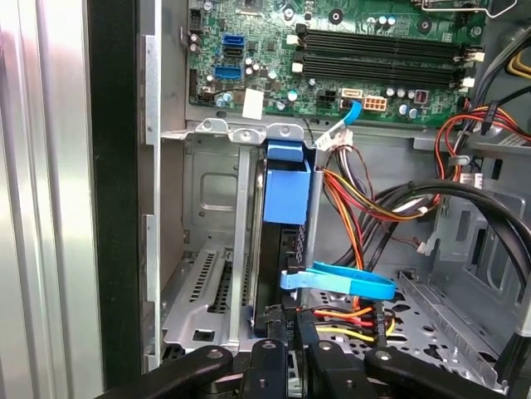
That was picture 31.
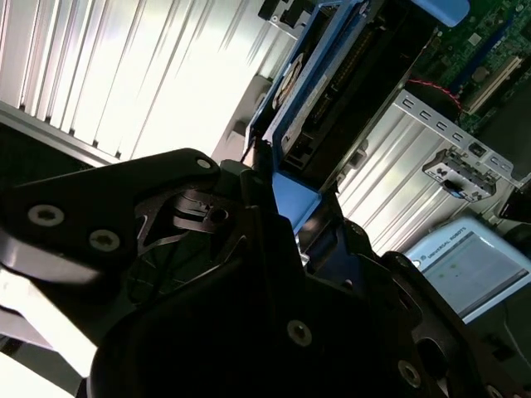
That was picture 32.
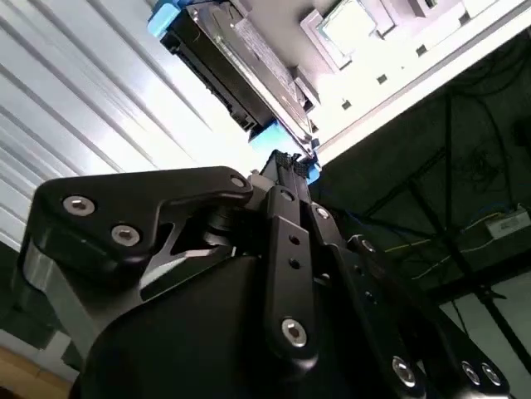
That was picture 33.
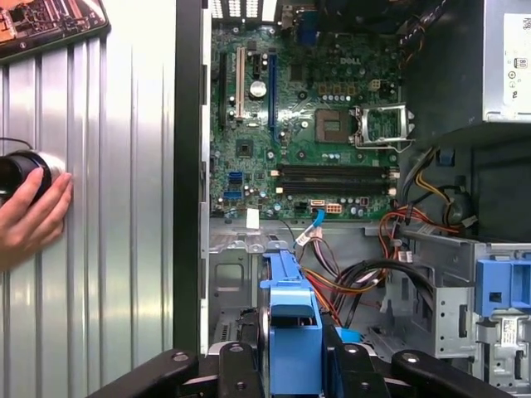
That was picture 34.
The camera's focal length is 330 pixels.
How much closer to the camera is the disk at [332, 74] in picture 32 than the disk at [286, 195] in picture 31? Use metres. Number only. 0.033
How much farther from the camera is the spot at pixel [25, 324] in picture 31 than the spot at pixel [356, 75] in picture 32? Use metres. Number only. 0.225
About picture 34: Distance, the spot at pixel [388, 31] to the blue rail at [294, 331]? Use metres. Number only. 0.362
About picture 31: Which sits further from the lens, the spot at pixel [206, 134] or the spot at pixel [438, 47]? spot at pixel [438, 47]
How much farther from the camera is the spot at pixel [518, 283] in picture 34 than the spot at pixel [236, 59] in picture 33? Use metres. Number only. 0.103
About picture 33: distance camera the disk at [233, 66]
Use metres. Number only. 0.170
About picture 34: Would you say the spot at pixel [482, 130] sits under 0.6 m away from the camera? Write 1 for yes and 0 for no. 1
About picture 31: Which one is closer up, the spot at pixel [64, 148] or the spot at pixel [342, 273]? spot at pixel [342, 273]
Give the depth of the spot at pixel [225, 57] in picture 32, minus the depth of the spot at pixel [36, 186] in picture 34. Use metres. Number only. 0.094
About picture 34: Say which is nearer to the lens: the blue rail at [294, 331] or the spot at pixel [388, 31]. blue rail at [294, 331]
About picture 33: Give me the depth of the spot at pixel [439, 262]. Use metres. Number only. 1.480
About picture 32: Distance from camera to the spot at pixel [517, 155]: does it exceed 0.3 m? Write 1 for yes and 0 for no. 1
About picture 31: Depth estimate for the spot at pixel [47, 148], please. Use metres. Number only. 0.309
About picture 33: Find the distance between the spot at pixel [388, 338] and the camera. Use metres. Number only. 0.074
